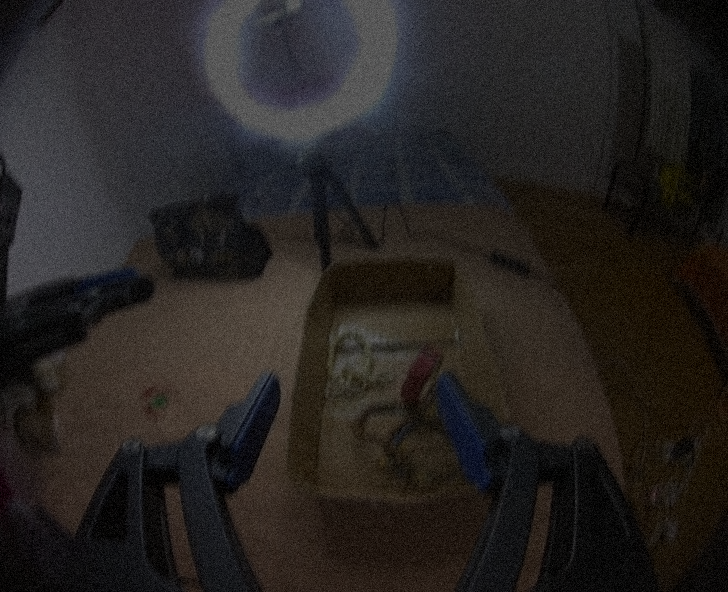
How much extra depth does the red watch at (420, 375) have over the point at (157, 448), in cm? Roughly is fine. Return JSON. {"result_cm": 17}
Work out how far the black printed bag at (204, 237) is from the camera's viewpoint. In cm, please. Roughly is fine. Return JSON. {"result_cm": 43}
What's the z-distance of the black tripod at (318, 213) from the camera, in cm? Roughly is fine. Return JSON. {"result_cm": 39}
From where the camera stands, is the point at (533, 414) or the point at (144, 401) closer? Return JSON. {"result": "point at (533, 414)"}
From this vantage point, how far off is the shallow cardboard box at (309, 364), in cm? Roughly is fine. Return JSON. {"result_cm": 27}
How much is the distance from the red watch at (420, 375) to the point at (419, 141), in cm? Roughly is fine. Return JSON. {"result_cm": 117}
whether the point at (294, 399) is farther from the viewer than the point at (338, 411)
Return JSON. {"result": false}
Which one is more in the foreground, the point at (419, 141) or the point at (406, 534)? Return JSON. {"result": "point at (406, 534)"}
